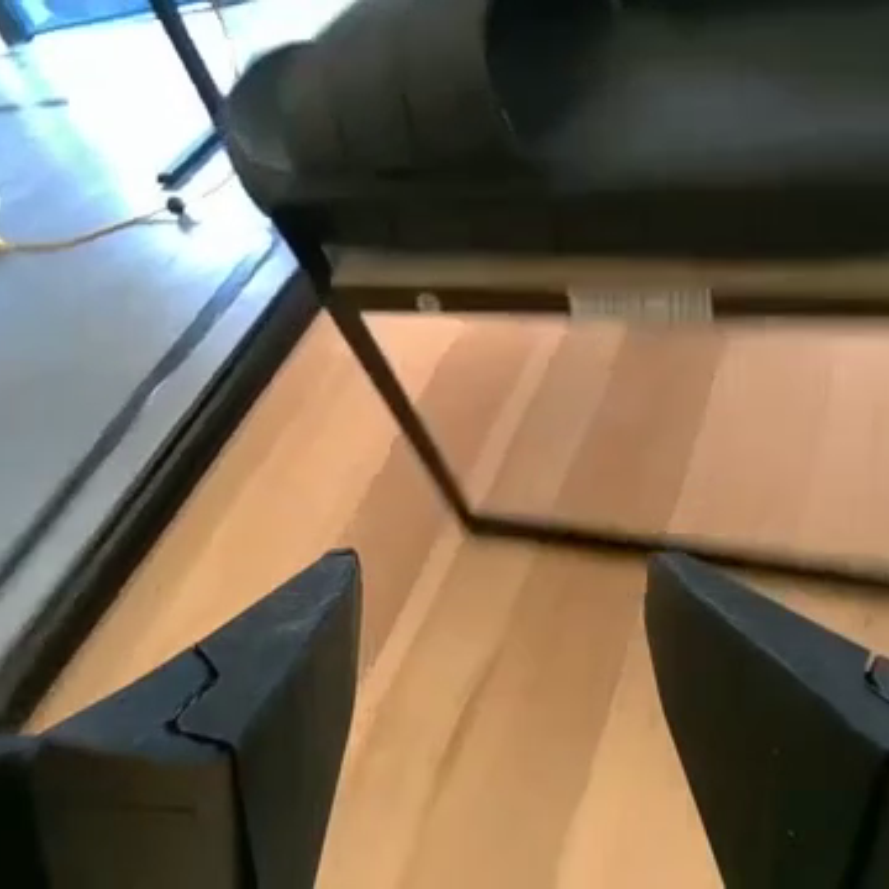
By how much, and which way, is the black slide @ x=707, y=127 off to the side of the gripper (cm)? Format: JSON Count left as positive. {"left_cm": -5.5}
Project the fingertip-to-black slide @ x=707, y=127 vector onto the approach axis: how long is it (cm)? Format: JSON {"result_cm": 11.1}
